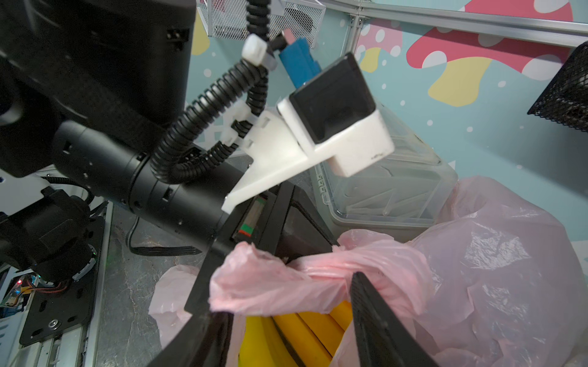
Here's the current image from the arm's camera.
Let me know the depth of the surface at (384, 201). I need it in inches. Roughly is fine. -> 15
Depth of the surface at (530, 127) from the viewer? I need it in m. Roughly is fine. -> 0.42
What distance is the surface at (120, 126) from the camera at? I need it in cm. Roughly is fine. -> 10
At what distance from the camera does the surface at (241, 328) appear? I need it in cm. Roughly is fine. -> 9
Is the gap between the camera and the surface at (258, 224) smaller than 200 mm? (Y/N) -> Y
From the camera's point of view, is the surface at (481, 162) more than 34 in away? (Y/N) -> N
